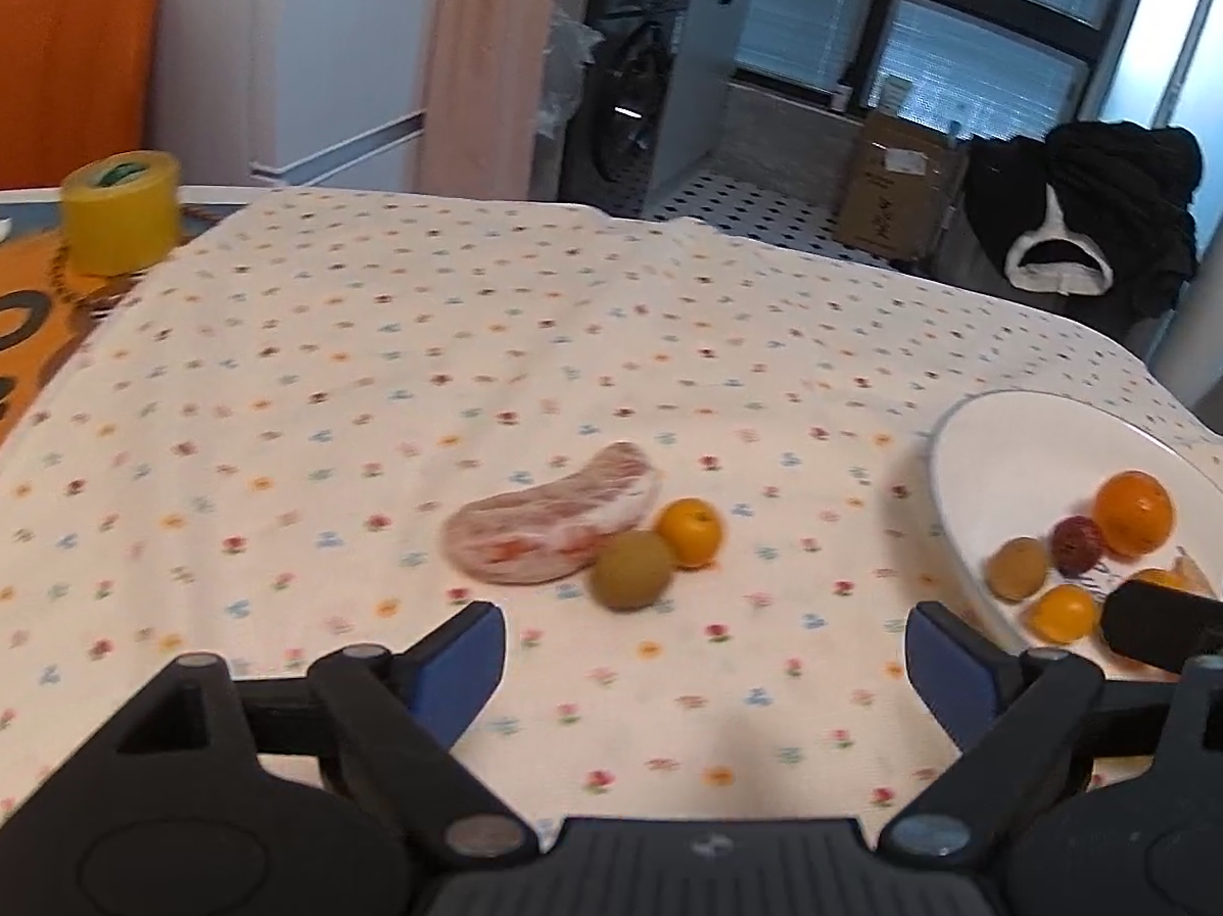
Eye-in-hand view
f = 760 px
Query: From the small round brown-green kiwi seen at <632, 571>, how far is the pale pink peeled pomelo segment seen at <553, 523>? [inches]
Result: roughly 1.2 inches
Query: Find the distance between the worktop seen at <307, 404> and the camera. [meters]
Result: It's about 0.291 meters away.
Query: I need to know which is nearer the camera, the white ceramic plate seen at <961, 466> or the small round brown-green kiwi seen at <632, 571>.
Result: It looks like the small round brown-green kiwi is nearer.
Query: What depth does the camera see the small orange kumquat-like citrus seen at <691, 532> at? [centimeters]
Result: The depth is 26.5 centimeters.
